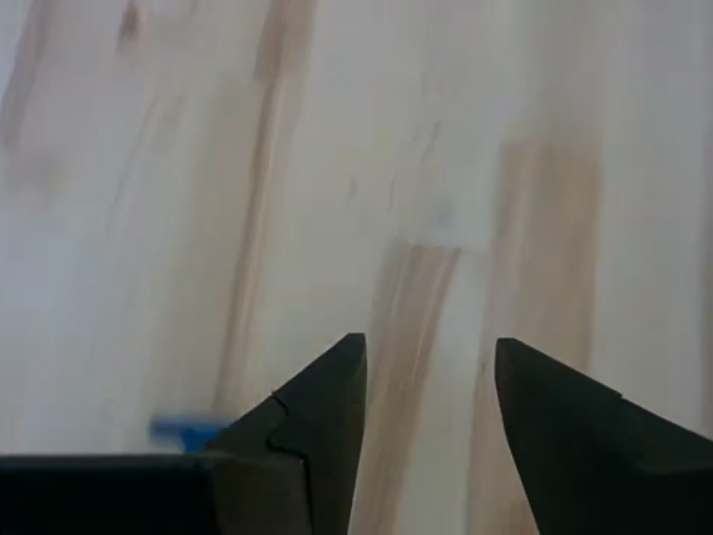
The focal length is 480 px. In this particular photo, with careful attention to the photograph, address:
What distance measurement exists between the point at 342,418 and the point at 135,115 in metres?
0.193

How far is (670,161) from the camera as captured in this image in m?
0.197

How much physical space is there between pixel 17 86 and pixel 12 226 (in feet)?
0.214

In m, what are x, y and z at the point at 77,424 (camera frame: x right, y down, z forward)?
(-0.109, 0.061, 0.193)

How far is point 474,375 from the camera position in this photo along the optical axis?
0.611 feet

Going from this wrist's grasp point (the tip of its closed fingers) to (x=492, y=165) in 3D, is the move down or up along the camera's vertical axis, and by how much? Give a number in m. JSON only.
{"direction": "up", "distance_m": 0.063}

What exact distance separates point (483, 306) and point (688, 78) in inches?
5.49

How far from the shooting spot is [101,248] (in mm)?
207

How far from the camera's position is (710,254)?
0.188 meters

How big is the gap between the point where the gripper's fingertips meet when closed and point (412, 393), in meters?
0.083

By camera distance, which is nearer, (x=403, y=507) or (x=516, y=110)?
(x=403, y=507)

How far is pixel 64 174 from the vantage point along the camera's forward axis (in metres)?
0.214

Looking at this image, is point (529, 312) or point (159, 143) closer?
point (529, 312)

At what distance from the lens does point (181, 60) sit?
8.72 inches

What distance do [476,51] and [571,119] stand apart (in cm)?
5.2

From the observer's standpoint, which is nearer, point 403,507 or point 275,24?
point 403,507

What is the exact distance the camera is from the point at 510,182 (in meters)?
0.200

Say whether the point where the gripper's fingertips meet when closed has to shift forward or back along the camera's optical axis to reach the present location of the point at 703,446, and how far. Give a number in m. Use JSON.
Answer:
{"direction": "back", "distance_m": 0.051}

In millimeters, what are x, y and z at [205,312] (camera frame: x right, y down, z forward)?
(-61, 18, 199)

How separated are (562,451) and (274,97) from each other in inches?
7.44

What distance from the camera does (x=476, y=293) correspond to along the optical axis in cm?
19.2

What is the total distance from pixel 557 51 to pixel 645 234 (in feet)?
0.296

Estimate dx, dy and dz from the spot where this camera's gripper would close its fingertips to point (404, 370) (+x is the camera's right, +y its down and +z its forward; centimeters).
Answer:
(0.2, 2.1, 8.0)

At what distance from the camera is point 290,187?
0.206 meters

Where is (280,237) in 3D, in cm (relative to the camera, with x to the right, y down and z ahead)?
(-3.1, -1.3, 20.3)
